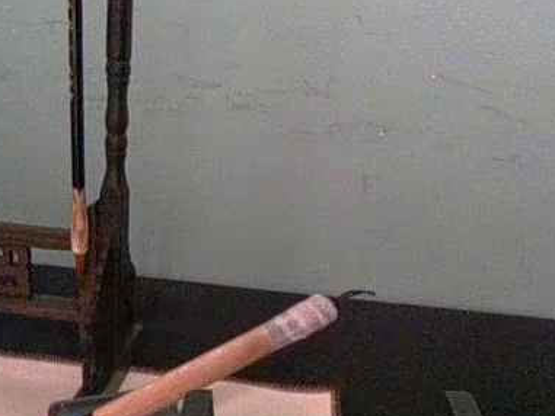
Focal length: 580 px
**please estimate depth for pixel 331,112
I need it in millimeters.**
485mm.

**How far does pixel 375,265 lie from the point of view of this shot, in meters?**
0.523m.

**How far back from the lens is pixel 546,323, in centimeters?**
49.7cm.

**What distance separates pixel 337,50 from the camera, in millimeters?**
469mm.

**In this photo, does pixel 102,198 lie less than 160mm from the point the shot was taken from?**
Nope.

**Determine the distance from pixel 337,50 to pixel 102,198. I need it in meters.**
0.236m.

